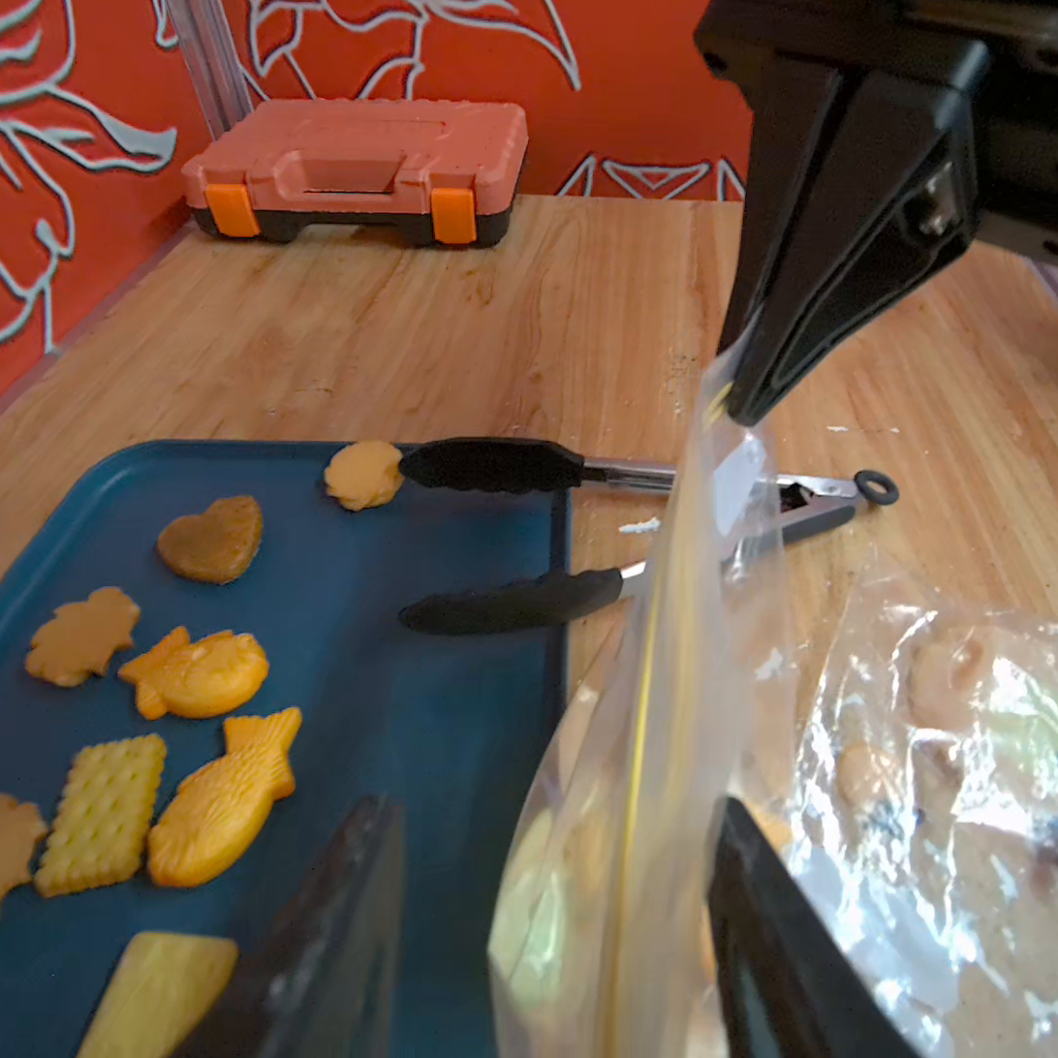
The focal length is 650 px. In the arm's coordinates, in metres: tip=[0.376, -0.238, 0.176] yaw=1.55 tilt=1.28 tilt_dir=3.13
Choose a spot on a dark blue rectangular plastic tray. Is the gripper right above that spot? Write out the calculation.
Dark blue rectangular plastic tray: pixel (432, 715)
Going straight down, the gripper lands at: (586, 1021)
Gap right in the image ≈ -0.059 m
Gap up in the image ≈ 0.093 m
Image right, in the arm's axes = (cos(yaw), sin(yaw)) = (cos(1.55), sin(1.55)) = (0.021, 1.000)
Image up, in the arm's axes = (-sin(yaw), cos(yaw)) = (-1.000, 0.021)
Move = gap right × image right + gap up × image up = -0.059 × (0.021, 1.000) + 0.093 × (-1.000, 0.021) = (-0.094, -0.057) m
Target = tip + move = (0.376, -0.238) + (-0.094, -0.057) = (0.282, -0.295) m
Distance to move = √((-0.094)² + (-0.057)²) = 0.110 m
Lined up (within 0.02 m)? 0.110 ≥ 0.02, so no
